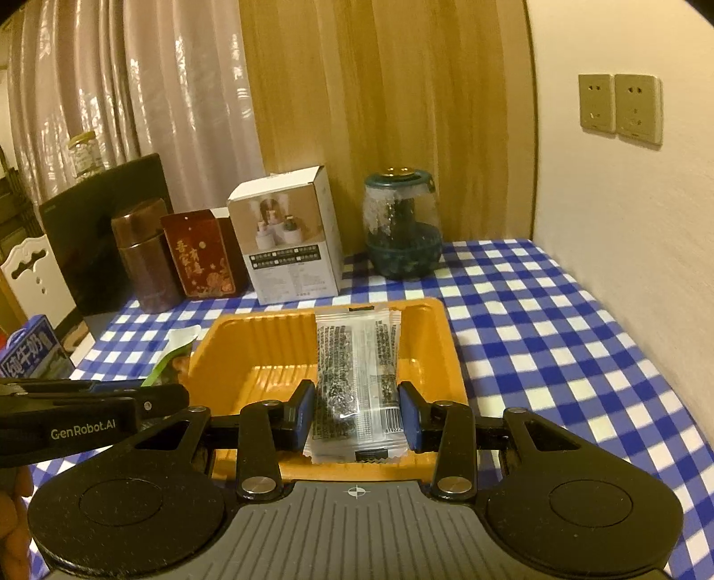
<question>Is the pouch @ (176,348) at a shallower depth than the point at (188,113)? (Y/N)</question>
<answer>Y</answer>
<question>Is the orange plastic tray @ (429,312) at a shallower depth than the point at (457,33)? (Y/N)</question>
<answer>Y</answer>
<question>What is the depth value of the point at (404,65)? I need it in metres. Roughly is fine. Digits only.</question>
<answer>0.44</answer>
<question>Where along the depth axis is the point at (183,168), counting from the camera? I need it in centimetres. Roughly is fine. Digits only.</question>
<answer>130</answer>
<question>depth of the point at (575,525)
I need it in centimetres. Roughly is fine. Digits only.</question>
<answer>4</answer>
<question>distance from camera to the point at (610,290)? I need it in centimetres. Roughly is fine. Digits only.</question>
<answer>38</answer>
